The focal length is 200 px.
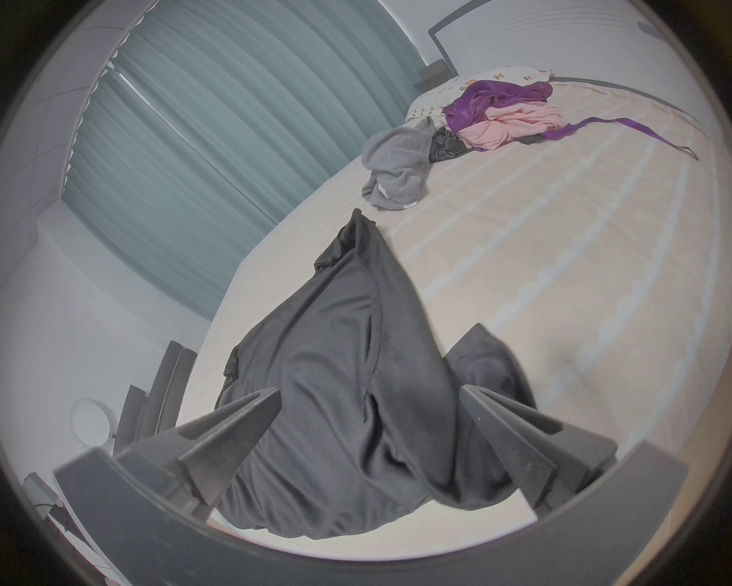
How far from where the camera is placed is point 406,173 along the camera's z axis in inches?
12.61

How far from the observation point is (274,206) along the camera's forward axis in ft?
4.71

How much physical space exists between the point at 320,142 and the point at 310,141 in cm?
7.2

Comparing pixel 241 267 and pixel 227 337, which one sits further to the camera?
pixel 241 267

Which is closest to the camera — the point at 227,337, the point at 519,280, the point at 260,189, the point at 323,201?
the point at 519,280

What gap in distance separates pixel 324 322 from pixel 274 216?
153.2 cm

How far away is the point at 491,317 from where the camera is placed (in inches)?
6.43

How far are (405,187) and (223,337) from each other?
74.1cm

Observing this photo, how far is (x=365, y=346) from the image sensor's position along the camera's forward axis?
224 mm

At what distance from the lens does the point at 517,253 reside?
177 millimetres

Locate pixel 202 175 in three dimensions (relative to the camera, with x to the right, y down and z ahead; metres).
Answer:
(-1.260, -0.915, 1.112)

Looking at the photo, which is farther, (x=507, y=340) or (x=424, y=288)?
(x=424, y=288)

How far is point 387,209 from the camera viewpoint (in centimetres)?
39.5

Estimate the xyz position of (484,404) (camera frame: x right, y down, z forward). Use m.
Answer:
(0.051, 0.047, 0.070)

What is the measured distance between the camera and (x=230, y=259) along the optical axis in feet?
5.40

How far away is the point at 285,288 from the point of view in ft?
1.56

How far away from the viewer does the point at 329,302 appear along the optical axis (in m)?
0.32

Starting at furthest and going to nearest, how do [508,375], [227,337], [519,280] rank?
[227,337], [519,280], [508,375]

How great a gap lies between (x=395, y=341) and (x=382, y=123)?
1600mm

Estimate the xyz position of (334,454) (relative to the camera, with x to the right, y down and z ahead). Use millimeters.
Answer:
(-32, 166, 170)

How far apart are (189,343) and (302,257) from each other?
232.4cm

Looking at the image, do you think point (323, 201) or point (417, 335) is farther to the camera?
point (323, 201)

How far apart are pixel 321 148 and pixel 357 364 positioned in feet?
5.05
